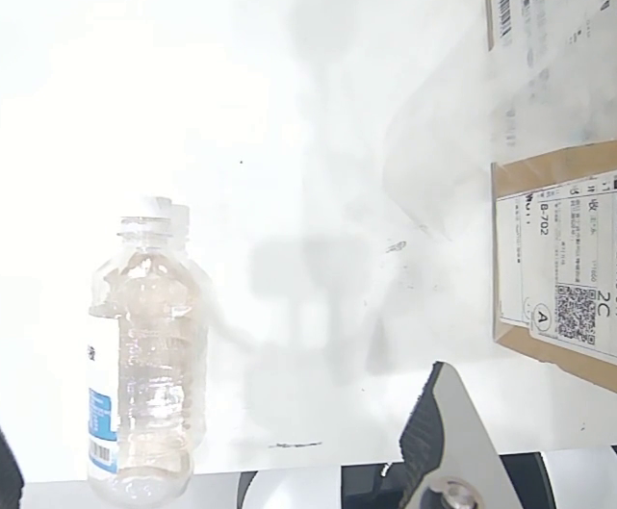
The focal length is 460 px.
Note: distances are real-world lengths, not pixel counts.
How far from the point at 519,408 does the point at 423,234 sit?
0.136 m

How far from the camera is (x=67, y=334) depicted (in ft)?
0.917

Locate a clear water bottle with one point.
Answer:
(151,352)

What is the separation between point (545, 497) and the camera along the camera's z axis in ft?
2.136

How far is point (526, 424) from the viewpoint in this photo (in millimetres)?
330

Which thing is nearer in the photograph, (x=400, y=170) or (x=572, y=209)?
(x=572, y=209)

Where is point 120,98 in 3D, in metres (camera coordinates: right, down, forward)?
(-0.114, -0.097, 0.286)

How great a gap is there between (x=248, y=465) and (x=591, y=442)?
23.4cm

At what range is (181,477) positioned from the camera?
248 millimetres

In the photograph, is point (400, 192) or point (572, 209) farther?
point (400, 192)

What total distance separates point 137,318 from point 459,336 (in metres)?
0.207

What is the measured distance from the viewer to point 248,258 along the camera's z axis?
0.299 metres

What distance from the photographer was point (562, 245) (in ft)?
0.851

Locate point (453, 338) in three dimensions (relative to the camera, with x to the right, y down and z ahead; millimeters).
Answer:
(94, 55, 321)

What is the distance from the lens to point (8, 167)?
0.274 meters

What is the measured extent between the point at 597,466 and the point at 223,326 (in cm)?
64.2

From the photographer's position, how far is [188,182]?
29.2cm
